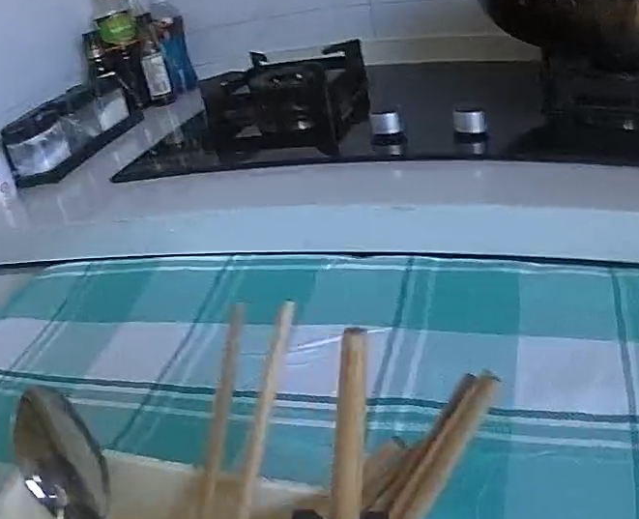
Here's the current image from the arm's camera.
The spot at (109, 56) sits 97.4 cm from the camera.
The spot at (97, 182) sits 73.1 cm from the camera.
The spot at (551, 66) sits 63.7 cm from the camera.
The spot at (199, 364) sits 45.7 cm from the camera.
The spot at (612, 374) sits 36.7 cm from the camera.
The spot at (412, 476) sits 15.7 cm from the camera.
